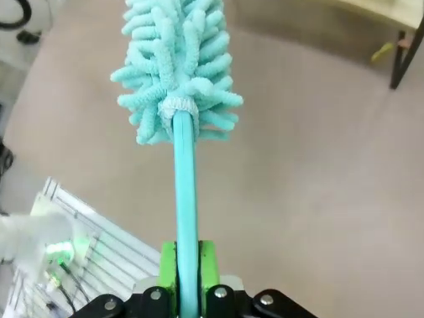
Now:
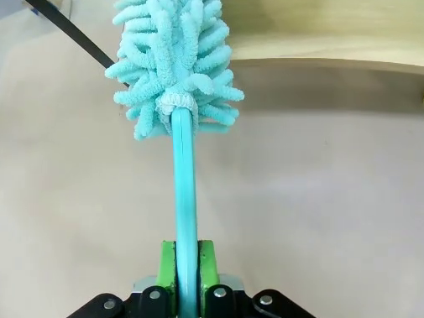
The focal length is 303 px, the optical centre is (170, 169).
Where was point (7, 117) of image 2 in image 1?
[81, 0]
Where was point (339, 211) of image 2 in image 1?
[273, 107]
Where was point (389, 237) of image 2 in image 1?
[308, 143]
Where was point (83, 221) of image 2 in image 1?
[104, 73]
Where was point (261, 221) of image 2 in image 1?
hidden
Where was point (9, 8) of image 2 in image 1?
out of view
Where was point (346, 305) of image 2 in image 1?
[256, 182]
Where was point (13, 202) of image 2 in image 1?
[63, 55]
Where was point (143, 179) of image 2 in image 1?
hidden
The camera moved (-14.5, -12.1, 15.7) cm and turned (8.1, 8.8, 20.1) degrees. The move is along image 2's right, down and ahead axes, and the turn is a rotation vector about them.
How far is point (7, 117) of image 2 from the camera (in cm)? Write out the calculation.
In image 1: (81, 0)
Lens distortion: too large to triangulate
Depth by eye ≈ 52.3 cm
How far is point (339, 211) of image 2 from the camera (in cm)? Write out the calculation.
In image 1: (273, 107)
Lens distortion: too large to triangulate
Depth by eye ≈ 32.7 cm
